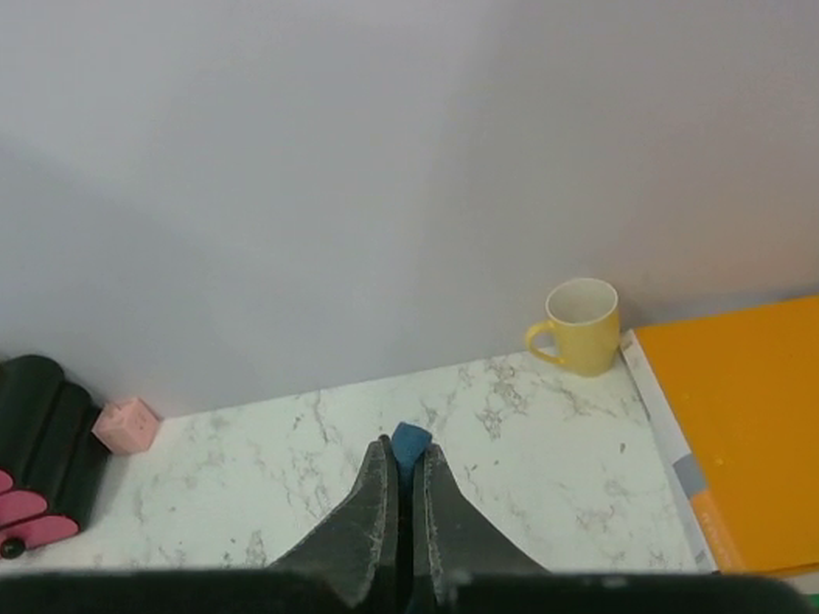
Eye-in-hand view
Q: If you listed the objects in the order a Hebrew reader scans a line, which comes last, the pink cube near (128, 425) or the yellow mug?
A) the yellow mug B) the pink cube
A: B
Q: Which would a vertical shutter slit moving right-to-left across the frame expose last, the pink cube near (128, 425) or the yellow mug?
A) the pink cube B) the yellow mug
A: A
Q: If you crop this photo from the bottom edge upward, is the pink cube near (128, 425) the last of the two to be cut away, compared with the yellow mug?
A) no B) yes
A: A
